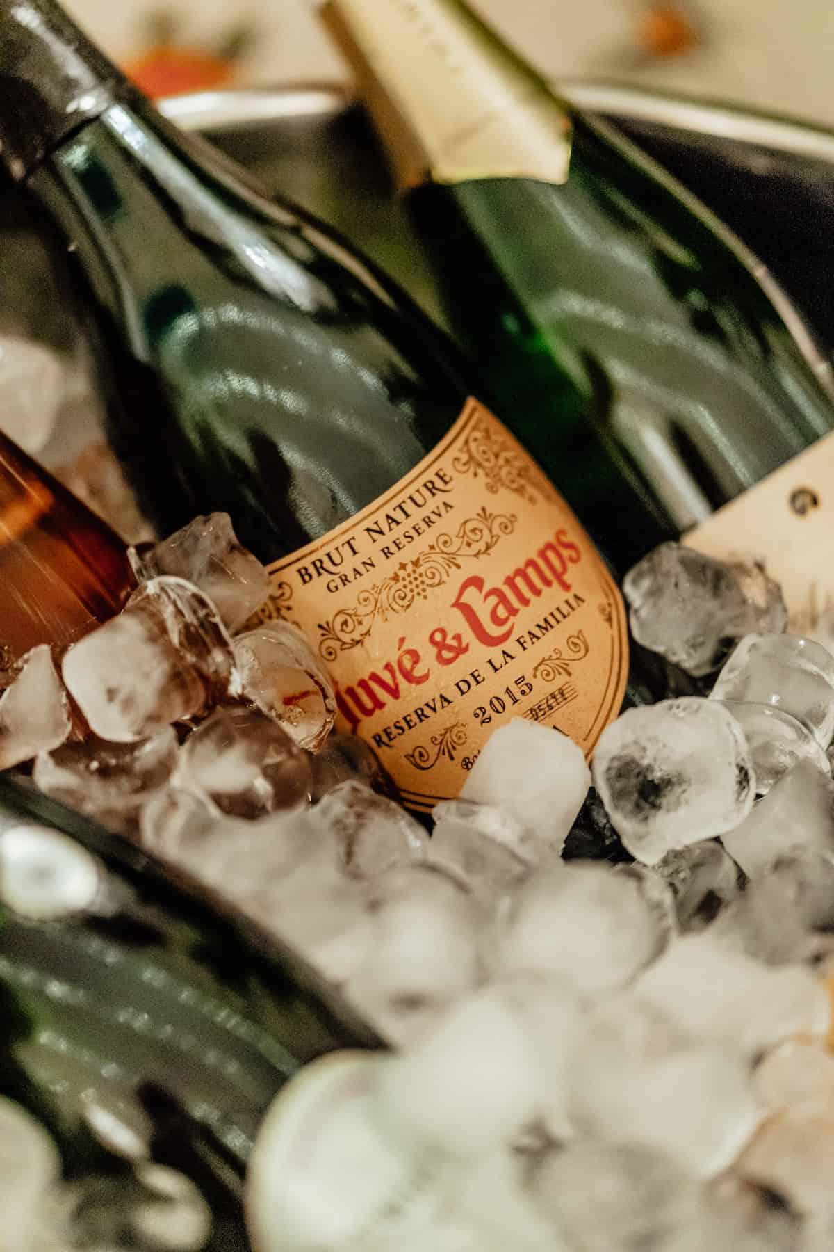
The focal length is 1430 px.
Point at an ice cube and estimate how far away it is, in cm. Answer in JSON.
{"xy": [661, 1087], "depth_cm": 22.4}
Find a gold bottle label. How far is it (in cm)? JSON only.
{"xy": [460, 610], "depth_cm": 34.0}
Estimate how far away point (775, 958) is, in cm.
24.4
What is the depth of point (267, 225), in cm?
39.3
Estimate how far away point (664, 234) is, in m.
0.444
